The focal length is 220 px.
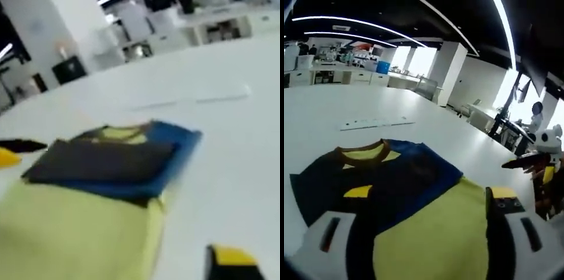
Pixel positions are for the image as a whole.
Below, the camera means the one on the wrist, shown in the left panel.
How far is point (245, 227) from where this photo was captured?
0.614ft

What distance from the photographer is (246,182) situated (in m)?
0.235

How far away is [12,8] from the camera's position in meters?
2.457

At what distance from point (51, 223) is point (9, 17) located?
145.15 inches

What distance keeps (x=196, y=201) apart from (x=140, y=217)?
0.070 metres

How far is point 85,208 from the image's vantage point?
0.938ft

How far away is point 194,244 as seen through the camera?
194 mm

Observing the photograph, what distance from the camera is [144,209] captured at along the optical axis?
0.251 meters

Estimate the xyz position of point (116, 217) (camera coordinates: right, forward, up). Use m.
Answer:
(-0.027, 0.254, -0.097)

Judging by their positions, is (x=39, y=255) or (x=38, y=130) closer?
(x=39, y=255)

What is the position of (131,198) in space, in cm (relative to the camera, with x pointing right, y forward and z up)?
(-0.9, 27.4, -7.6)

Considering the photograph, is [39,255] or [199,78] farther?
[199,78]

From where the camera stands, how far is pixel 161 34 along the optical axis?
7.206 feet

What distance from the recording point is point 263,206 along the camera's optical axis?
0.650 ft

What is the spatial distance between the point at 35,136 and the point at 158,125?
1.555 ft

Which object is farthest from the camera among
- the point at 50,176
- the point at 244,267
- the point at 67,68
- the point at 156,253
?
the point at 67,68

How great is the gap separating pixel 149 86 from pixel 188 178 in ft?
1.459
